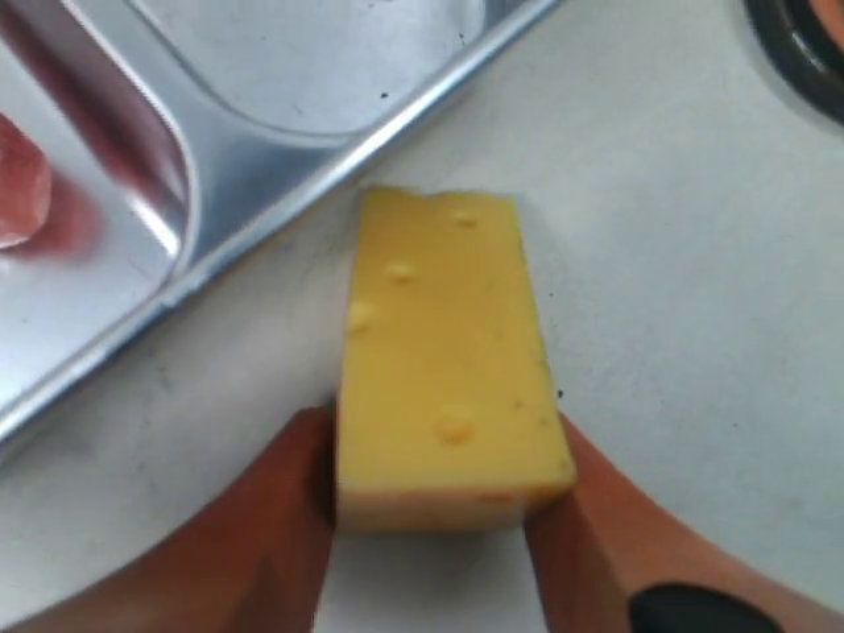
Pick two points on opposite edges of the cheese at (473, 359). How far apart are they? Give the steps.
True span ≈ 3.2 cm
Edge pixels: (344, 359), (545, 359)
Apparent span = 545 - 344 = 201 px
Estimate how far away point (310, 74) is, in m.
0.141
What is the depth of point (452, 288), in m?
0.113
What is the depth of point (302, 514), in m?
0.093
